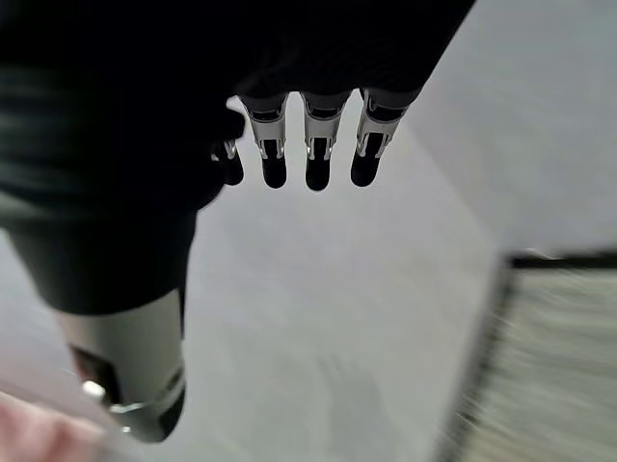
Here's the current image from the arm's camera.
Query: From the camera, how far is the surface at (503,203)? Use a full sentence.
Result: From where the picture was taken, the surface at (503,203) is about 643 millimeters away.
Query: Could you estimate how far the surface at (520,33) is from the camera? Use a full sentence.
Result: The distance between the lens and the surface at (520,33) is 410 millimeters.
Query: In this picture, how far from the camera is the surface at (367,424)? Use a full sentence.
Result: The picture puts the surface at (367,424) at a depth of 517 millimeters.
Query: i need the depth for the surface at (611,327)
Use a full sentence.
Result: By my estimate, the surface at (611,327) is 563 millimeters from the camera.
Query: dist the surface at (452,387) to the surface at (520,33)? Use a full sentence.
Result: As the crow flies, the surface at (452,387) to the surface at (520,33) is 651 millimeters.
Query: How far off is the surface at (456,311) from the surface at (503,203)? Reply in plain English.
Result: Straight-line distance, the surface at (503,203) to the surface at (456,311): 252 millimeters.
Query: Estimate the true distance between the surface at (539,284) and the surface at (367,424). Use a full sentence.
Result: distance from the surface at (539,284) to the surface at (367,424) is roughly 527 millimeters
